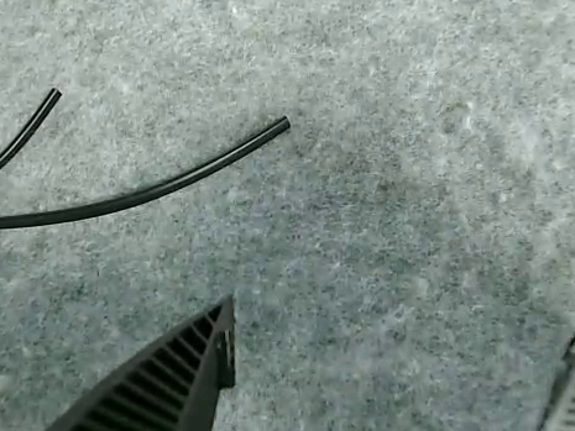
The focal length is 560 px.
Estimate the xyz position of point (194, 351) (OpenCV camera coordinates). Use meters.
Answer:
(-0.019, 0.027, 0.111)

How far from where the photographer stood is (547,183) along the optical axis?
199mm

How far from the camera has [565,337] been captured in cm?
18.4

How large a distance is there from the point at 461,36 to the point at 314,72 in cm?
5.8

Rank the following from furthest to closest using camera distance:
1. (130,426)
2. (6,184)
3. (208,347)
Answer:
(6,184), (208,347), (130,426)

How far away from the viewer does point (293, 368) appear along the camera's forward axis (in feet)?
0.60

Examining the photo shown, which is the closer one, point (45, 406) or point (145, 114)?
point (45, 406)

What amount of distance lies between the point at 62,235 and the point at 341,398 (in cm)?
11.4

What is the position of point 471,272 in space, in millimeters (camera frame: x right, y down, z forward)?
(62, 19, 190)

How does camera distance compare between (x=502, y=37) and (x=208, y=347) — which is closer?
(x=208, y=347)

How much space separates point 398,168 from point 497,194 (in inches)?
1.37

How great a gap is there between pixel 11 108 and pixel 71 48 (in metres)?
0.03

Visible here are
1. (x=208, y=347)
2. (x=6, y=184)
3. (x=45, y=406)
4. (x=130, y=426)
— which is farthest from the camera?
(x=6, y=184)

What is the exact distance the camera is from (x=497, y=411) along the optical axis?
0.585 ft

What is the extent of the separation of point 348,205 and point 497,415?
0.08 meters

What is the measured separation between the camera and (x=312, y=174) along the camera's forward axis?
0.20 m

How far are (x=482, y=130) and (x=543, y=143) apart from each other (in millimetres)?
21

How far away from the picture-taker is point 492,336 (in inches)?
7.26

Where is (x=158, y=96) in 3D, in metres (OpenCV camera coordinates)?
(-0.050, -0.046, 0.216)

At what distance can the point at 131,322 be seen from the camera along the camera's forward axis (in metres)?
0.19

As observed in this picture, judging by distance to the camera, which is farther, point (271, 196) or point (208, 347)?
point (271, 196)

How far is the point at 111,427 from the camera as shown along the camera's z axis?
0.09m

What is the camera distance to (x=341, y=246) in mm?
195
